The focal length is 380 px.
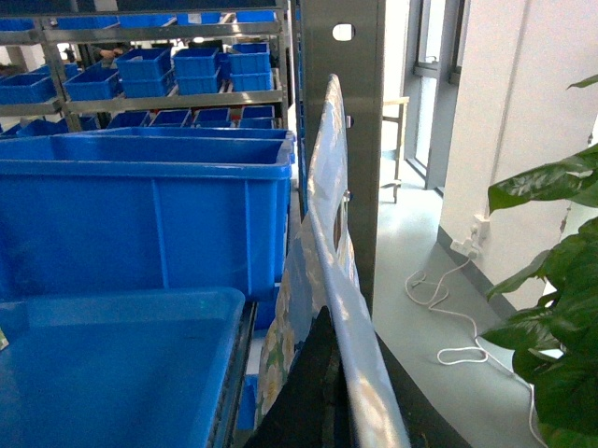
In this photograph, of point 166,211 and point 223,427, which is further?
point 166,211

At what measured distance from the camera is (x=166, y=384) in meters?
0.338

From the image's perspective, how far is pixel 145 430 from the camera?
292 mm

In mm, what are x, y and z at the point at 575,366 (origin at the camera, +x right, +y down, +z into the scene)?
(635, 323, 891)

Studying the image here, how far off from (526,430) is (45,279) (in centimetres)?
141.1

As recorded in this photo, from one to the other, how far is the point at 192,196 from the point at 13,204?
0.196m

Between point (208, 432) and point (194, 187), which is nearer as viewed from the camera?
point (208, 432)

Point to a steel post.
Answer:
(360, 113)

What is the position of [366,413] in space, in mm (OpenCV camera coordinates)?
(10, 32, 66)

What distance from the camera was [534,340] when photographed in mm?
1002

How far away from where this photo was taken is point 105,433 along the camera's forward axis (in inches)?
11.49

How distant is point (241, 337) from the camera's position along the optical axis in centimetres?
38.8

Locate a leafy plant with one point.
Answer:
(551, 308)

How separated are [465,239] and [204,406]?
1707 mm

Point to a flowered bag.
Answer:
(327, 234)

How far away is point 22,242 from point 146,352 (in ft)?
0.660

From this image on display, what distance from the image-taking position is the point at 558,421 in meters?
0.934

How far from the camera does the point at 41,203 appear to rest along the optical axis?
40.8 centimetres

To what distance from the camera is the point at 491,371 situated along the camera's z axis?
1.418m

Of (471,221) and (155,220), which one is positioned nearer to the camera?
(155,220)
